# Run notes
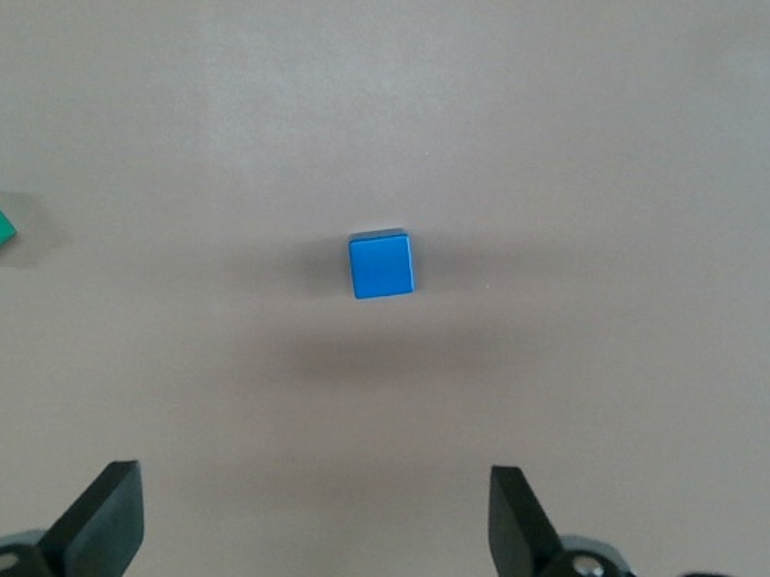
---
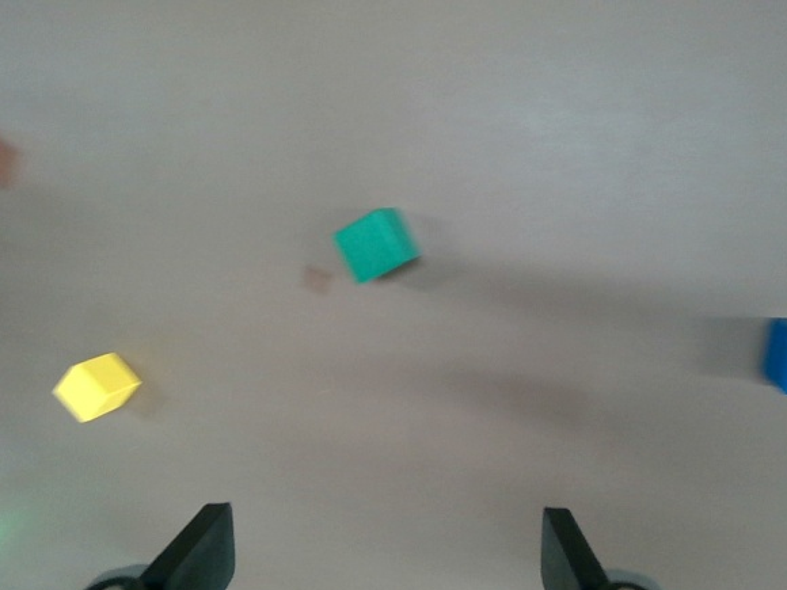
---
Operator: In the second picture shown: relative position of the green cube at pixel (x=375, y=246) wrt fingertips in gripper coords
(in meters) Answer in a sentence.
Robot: Relative to the gripper's fingertips, the green cube at pixel (x=375, y=246) is positioned 0.030 meters to the left, 0.095 meters up and 0.289 meters forward.
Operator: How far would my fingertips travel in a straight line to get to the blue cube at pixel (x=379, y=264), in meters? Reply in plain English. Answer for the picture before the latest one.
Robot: Distance from the fingertips to the blue cube at pixel (x=379, y=264): 0.329 meters.
